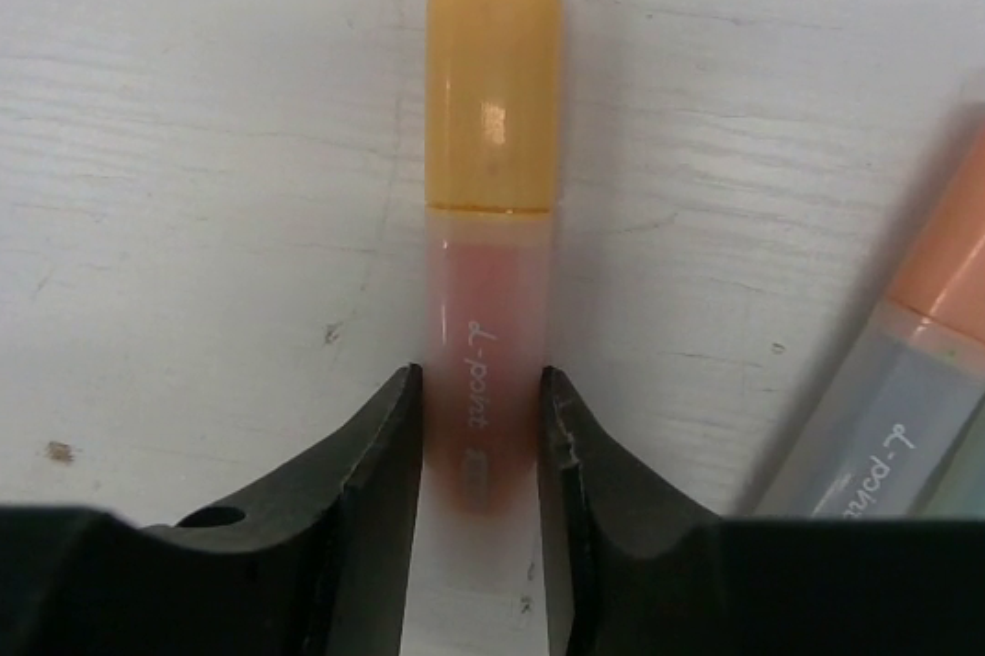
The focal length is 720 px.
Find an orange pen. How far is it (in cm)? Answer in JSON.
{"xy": [495, 22], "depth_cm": 11.9}
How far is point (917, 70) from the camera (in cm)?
13.1
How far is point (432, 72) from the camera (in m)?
0.124
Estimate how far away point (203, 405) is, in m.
0.159
